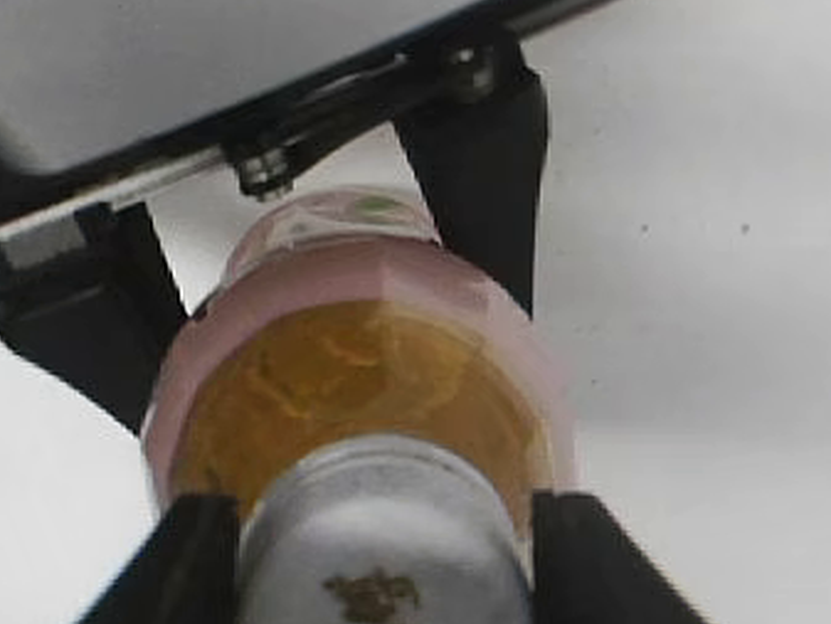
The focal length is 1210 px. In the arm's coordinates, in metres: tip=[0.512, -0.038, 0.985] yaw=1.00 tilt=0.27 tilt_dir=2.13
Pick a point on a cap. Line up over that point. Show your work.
Cap: pixel (385, 600)
Spot straight below the gripper: (388, 588)
Error right in the picture: about -0.002 m
Error up in the picture: about 0.005 m
Picture right, in the arm's axes = (cos(yaw), sin(yaw)) = (cos(1.00), sin(1.00)) = (0.540, 0.841)
Picture up, in the arm's axes = (-sin(yaw), cos(yaw)) = (-0.841, 0.540)
Move = error right * picture right + error up * picture up = -0.002 * (0.540, 0.841) + 0.005 * (-0.841, 0.540) = (-0.005, 0.001) m
New position = tip + move = (0.512, -0.038) + (-0.005, 0.001) = (0.507, -0.037) m
Distance to move = sqrt((-0.005)^2 + 0.001^2) = 0.005 m
Lined up to begin with (within 0.02 m)? 0.005 < 0.02, so yes
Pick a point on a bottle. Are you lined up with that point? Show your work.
Bottle: pixel (358, 390)
Spot straight below the gripper: (388, 588)
Error right in the picture: about 0.000 m
Error up in the picture: about 0.015 m
Picture right, in the arm's axes = (cos(yaw), sin(yaw)) = (cos(1.00), sin(1.00)) = (0.540, 0.841)
Picture up, in the arm's axes = (-sin(yaw), cos(yaw)) = (-0.841, 0.540)
Move = error right * picture right + error up * picture up = 0.000 * (0.540, 0.841) + 0.015 * (-0.841, 0.540) = (-0.013, 0.008) m
New position = tip + move = (0.512, -0.038) + (-0.013, 0.008) = (0.499, -0.030) m
Distance to move = sqrt((-0.013)^2 + 0.008^2) = 0.015 m
Lined up (within 0.02 m)? 0.015 < 0.02, so yes
